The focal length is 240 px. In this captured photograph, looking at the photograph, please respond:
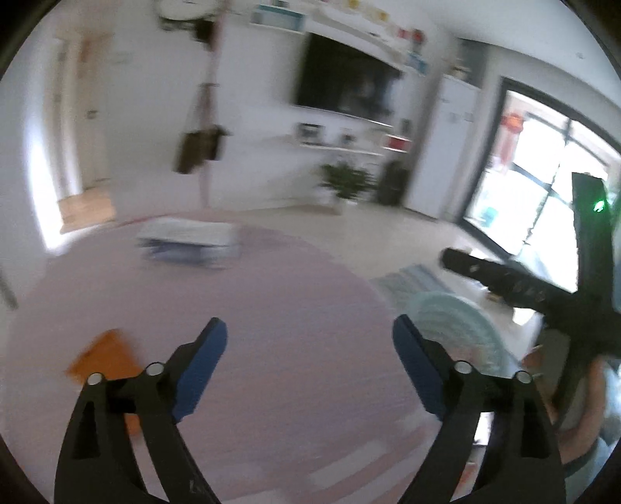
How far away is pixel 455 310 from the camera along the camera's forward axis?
18.28 inches

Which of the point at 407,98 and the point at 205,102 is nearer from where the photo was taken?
the point at 205,102

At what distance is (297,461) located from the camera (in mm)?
138

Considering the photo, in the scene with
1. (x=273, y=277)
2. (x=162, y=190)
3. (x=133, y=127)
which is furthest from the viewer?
(x=162, y=190)

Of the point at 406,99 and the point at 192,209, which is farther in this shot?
the point at 406,99

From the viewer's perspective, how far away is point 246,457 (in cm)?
13.4

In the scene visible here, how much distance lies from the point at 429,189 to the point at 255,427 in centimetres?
274.2

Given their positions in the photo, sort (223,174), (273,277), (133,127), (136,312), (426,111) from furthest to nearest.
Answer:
(426,111)
(223,174)
(133,127)
(273,277)
(136,312)

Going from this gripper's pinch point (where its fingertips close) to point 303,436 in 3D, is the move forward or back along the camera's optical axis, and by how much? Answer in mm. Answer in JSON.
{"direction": "forward", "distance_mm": 26}

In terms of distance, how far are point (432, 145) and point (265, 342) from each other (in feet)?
8.541

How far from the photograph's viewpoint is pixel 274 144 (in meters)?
1.636

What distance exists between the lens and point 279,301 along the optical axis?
0.880ft

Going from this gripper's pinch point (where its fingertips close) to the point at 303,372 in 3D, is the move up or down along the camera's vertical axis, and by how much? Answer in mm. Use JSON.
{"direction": "down", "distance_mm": 73}

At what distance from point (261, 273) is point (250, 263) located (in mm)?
23

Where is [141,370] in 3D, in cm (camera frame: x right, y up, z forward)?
(-15.6, -10.6, 16.2)

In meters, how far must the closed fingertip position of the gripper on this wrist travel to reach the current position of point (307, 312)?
0.134

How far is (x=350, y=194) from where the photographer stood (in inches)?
77.37

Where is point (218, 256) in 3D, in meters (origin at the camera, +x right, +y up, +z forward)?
(-0.124, 0.001, 0.307)

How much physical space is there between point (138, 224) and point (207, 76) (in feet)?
3.864

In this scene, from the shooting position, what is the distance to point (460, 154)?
2012mm

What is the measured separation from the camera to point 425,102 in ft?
6.636

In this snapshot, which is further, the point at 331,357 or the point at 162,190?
the point at 162,190

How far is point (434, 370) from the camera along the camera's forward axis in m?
0.067

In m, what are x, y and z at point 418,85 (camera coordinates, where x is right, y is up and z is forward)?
(1.144, 1.812, 1.837)

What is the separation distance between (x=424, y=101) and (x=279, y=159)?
180.3 cm

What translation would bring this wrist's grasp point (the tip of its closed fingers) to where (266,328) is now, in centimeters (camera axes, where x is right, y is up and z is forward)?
(-4.5, -3.9, 10.6)

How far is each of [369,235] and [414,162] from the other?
122.5 cm
